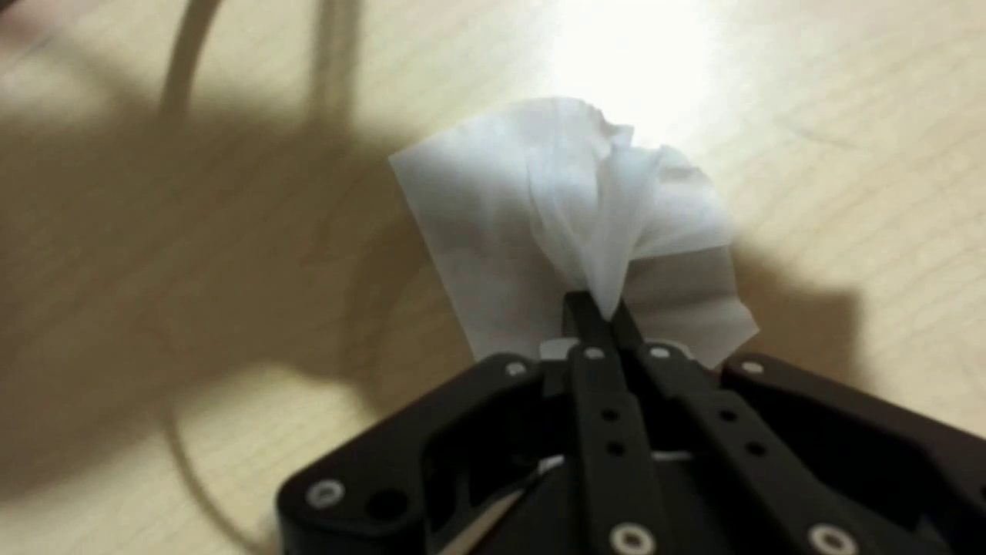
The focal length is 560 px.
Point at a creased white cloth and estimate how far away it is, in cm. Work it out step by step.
Pixel: (559, 210)
Endpoints: (452, 303), (713, 189)
Apparent size = √((713 − 452)² + (303 − 189)²) = 285 px
True size ≈ 8.5 cm
Distance = focal length × true size / apparent size = 560 × 8.5 / 285 = 16.7 cm
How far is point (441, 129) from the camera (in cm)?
17.4
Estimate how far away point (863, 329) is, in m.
0.166
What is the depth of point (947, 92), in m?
0.155
